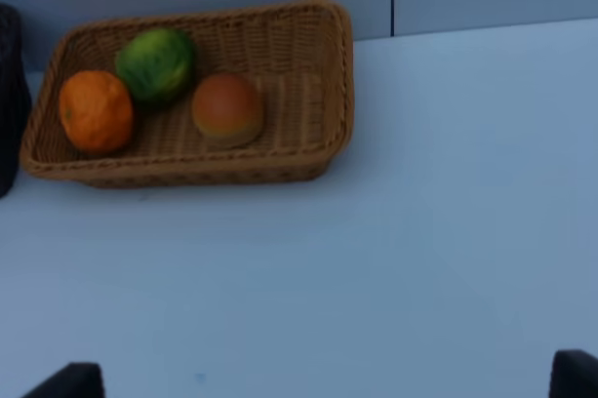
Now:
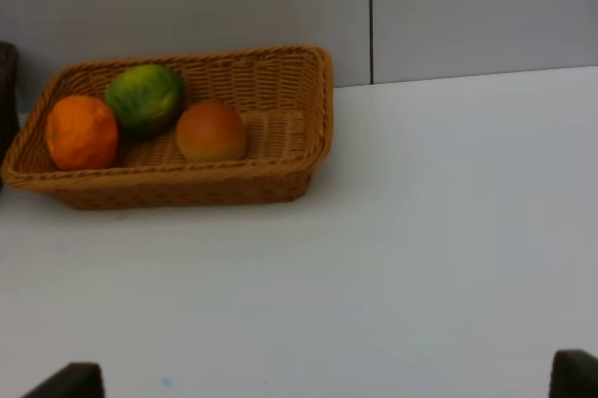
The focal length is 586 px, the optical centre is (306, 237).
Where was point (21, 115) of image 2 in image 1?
[30, 77]
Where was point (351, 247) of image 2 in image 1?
[372, 232]
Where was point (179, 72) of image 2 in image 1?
[190, 33]
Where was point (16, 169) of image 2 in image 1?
[34, 156]
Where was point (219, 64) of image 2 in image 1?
[232, 24]
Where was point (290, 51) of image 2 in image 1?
[306, 9]
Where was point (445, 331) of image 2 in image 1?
[464, 325]
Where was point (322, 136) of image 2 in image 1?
[343, 120]
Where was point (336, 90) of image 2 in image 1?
[355, 47]
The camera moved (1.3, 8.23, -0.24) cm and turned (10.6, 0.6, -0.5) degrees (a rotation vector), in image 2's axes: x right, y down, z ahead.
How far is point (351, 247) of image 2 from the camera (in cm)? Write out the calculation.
Same point in image 1: (372, 232)
Lens distortion: small
With the camera's turn undone = (372, 232) rotated by (-10.6, -0.6, 0.5) degrees = (366, 342)
Shift in y = 342 - 247 = 95 px
Pixels from centre = 342 - 237 = 105 px
Depth = (focal length * move down - pixels from centre * move ahead) / shift = (586 * 8.23 - 105 * (-0.24)) / 95 = (4822.78 - (-25.2)) / 95 = 4847.98 / 95 = 51.0 cm
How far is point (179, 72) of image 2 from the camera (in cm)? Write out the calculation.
Same point in image 1: (190, 33)
Lens distortion: small
With the camera's turn undone = (190, 33) rotated by (-10.6, -0.6, 0.5) degrees = (190, 147)
Shift in y = 147 - 72 = 75 px
Pixels from centre = 147 - 237 = -90 px
Depth = (focal length * move down - pixels from centre * move ahead) / shift = (586 * 8.23 - (-90) * (-0.24)) / 75 = (4822.78 - 21.6) / 75 = 4801.18 / 75 = 64.0 cm
